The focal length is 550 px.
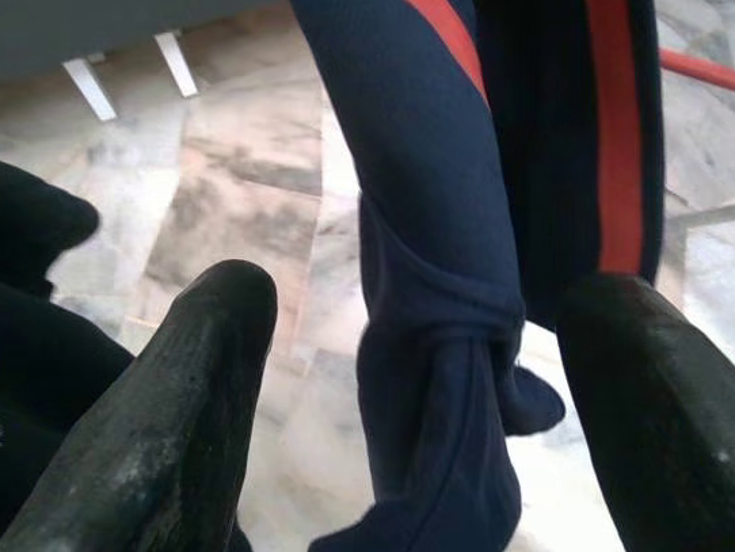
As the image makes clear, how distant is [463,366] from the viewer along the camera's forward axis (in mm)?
97

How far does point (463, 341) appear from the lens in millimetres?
97

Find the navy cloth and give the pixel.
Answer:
(444, 395)

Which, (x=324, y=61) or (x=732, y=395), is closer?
(x=732, y=395)

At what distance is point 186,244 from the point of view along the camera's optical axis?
97.8cm

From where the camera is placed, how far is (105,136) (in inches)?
44.84

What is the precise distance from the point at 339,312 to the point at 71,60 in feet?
2.155

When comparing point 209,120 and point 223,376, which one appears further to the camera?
point 209,120

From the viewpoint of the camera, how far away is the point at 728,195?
93.4cm

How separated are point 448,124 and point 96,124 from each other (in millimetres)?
1257

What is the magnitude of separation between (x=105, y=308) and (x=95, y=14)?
1.618 feet

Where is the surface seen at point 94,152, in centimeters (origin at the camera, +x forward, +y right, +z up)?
(111.9, -56.1, 25.3)

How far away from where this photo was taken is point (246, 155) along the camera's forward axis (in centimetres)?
107.6

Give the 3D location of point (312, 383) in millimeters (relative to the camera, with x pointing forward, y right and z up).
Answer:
(825, -83, -162)

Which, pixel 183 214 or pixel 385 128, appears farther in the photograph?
pixel 183 214

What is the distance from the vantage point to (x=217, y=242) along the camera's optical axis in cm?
97.5

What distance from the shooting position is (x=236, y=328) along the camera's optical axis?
80 mm
